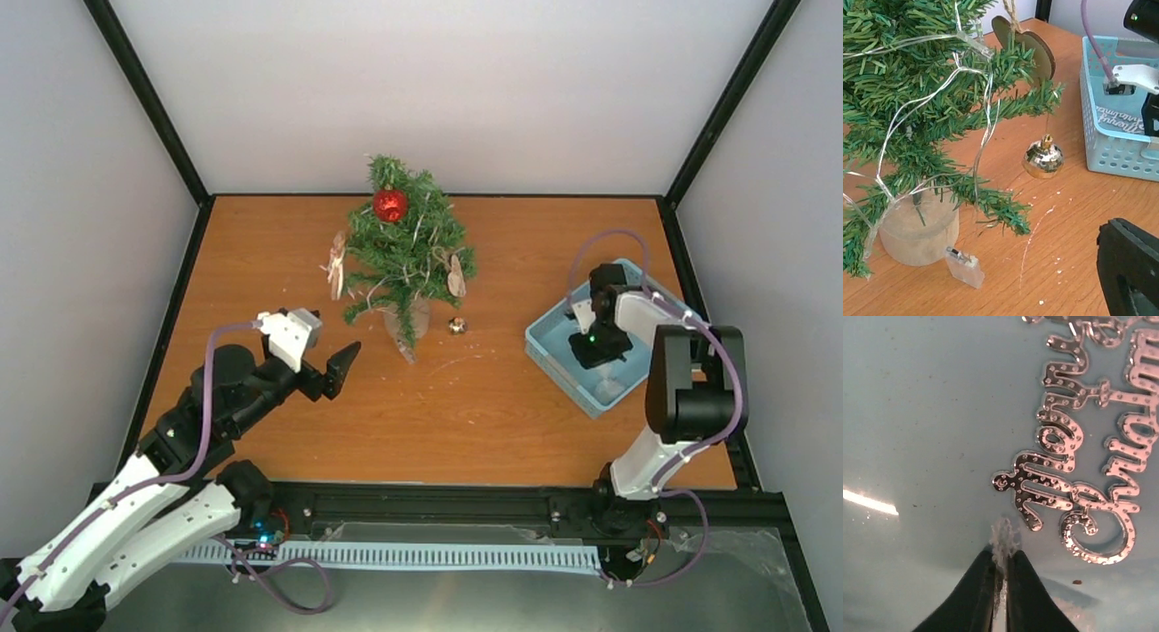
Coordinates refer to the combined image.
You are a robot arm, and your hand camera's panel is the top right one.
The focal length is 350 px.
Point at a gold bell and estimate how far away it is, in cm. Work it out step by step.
Position in the image: (1042, 158)
Opposite edges: (1026, 171), (1058, 147)
Apparent span = sqrt((1058 - 1026)^2 + (171 - 147)^2) = 40 px
Actual span: about 3.8 cm
Depth = focal length * actual span / apparent span = 350 * 3.8 / 40 = 33.2 cm
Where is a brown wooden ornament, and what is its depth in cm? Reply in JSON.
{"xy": [1027, 46], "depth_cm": 26.3}
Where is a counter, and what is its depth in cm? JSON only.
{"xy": [1061, 263], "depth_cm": 38.7}
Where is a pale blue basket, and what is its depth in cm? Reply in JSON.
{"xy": [1124, 152], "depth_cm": 45.1}
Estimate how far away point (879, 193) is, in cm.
26.9
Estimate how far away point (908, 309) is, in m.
0.35
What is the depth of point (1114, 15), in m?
0.84
